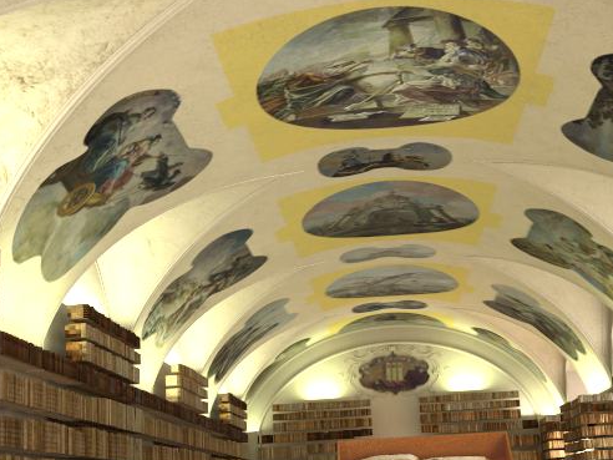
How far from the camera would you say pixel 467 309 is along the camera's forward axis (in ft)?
113

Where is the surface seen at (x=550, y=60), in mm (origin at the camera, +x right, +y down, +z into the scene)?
(3280, -2278, 14904)

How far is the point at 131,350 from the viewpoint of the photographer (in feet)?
67.7

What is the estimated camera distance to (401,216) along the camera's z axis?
2411 centimetres

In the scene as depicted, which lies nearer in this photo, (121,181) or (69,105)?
(69,105)

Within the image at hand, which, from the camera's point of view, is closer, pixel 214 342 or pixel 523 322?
pixel 214 342

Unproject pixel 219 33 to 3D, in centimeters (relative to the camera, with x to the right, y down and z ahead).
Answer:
(-107, -242, 1368)

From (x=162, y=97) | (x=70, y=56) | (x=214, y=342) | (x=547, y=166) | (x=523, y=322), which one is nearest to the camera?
(x=70, y=56)

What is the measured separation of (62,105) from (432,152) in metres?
8.04

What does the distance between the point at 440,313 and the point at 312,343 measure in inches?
203

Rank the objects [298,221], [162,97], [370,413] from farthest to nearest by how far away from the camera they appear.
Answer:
[370,413]
[298,221]
[162,97]

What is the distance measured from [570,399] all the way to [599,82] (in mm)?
22632

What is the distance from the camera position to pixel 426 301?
34350 mm

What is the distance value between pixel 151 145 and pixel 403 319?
23.4 meters

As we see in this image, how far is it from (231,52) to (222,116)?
203 cm

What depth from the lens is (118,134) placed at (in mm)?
15005

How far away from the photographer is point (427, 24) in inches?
564

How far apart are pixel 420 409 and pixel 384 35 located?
80.6ft

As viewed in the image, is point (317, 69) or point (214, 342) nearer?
point (317, 69)

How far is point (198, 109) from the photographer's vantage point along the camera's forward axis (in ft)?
51.3

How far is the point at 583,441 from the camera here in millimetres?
27966

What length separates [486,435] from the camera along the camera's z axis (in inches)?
316

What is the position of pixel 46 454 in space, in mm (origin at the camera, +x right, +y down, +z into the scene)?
(-3756, 3245, 15933)
